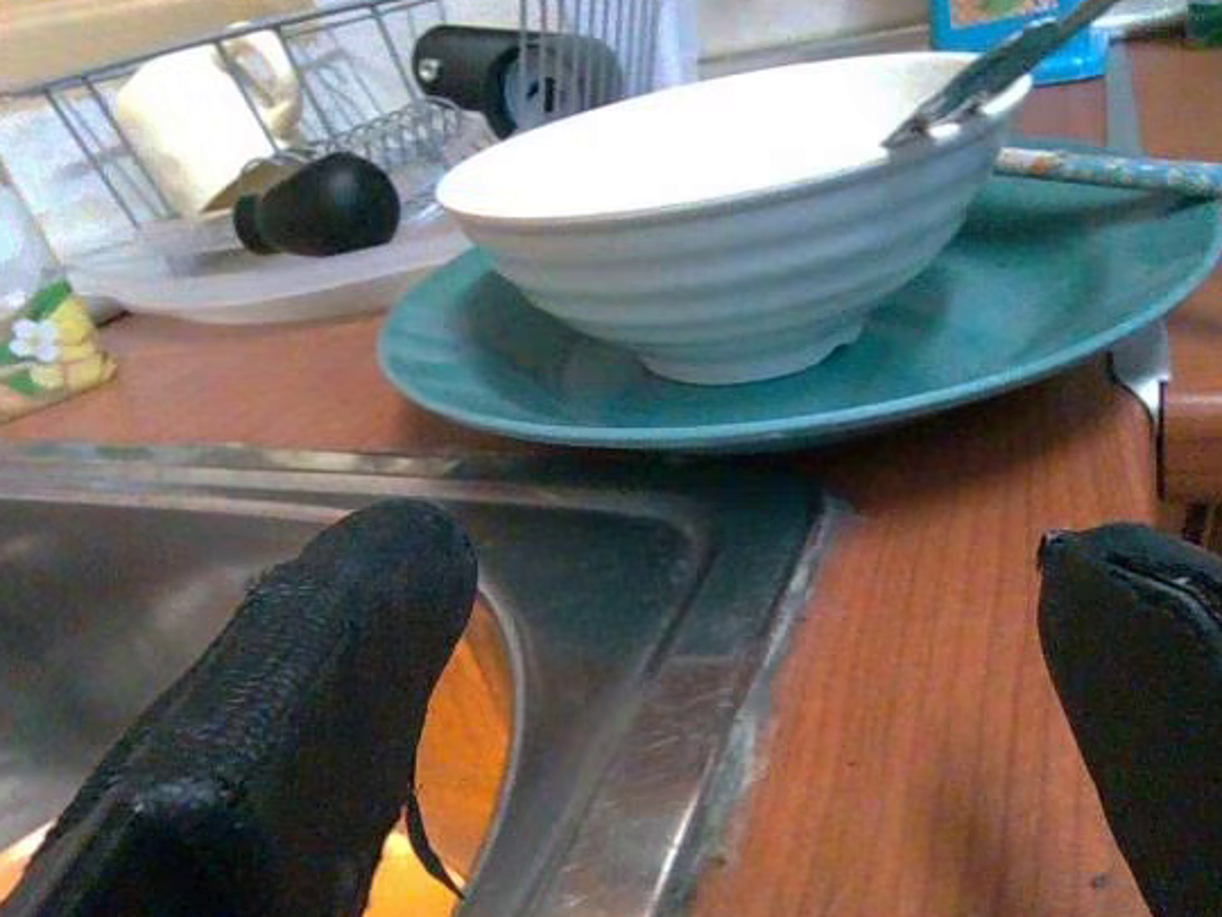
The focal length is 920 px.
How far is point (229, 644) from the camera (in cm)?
6.8
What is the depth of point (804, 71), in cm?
30.6
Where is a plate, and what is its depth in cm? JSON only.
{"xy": [1055, 268], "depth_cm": 26.8}
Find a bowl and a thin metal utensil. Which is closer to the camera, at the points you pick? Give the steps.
Bowl: pixel (718, 225), depth ≈ 19.2 cm
Thin metal utensil: pixel (1030, 44), depth ≈ 16.5 cm
Comparison: 16.5 < 19.2
Closer: thin metal utensil
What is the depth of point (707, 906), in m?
0.135
